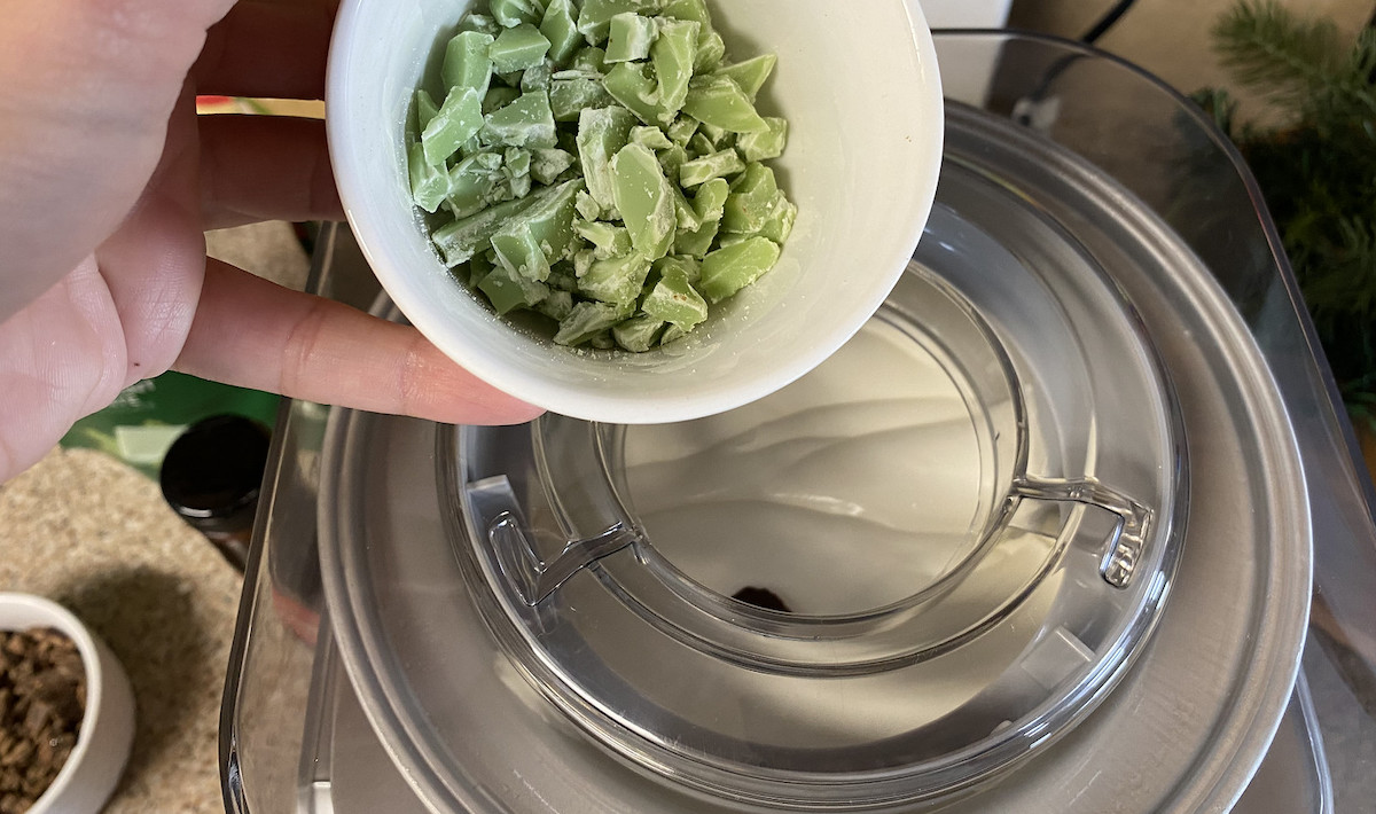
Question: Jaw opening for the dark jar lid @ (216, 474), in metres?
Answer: around 0.037 m

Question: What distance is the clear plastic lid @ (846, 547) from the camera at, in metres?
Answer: around 0.330 m

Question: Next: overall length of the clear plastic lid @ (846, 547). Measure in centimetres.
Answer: around 18.0 cm

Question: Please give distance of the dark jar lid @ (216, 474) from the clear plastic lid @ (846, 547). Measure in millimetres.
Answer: around 191 mm

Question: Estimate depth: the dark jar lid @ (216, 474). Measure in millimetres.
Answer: around 367 mm

